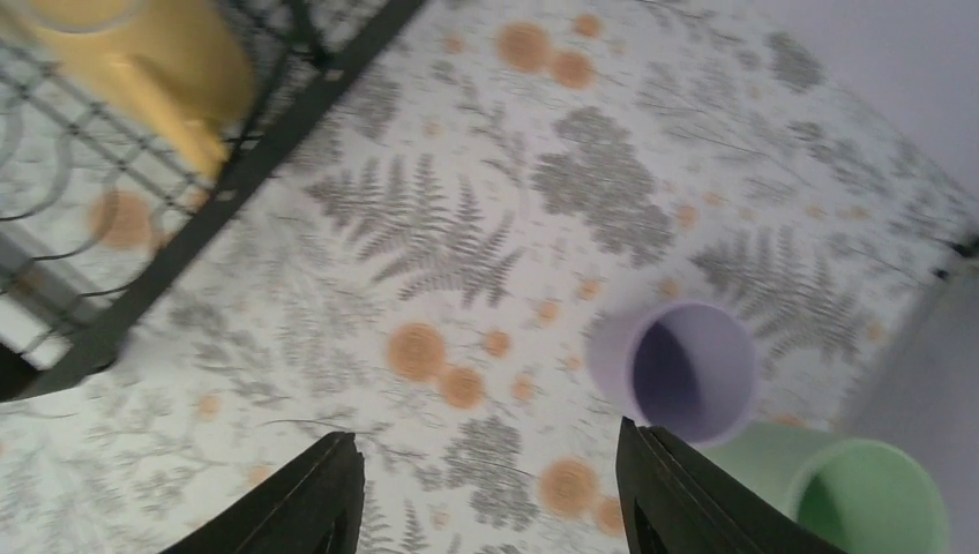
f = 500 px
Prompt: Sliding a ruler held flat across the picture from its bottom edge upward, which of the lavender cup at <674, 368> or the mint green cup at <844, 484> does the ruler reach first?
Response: The mint green cup.

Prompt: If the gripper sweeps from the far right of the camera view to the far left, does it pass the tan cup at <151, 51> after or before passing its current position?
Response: After.

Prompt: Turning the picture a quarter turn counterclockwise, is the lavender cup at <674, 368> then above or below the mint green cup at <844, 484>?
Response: Below.

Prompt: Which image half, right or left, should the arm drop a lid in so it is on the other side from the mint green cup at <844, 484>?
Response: Left.

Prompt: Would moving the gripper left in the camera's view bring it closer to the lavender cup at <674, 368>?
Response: No.

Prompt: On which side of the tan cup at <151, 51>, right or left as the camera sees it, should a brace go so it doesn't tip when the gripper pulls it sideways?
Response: Right.

